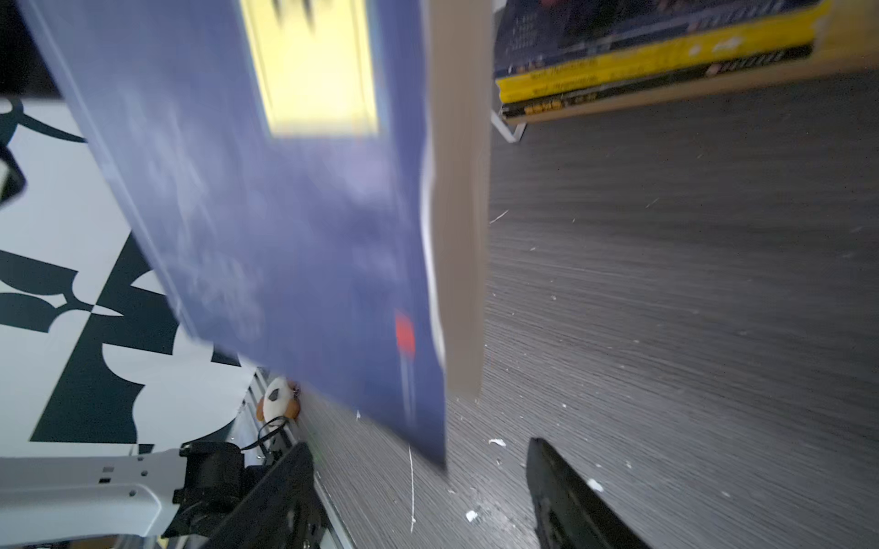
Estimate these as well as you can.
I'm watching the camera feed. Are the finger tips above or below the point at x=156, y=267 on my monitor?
below
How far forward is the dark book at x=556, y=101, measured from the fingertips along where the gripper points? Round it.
26 cm
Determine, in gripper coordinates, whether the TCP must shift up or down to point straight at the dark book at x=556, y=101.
up
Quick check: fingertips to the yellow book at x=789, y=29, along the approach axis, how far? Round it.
14 cm
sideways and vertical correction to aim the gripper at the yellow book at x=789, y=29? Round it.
right 20 cm / up 12 cm
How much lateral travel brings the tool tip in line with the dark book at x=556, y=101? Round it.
right 13 cm
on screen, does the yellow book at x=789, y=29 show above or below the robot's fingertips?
above
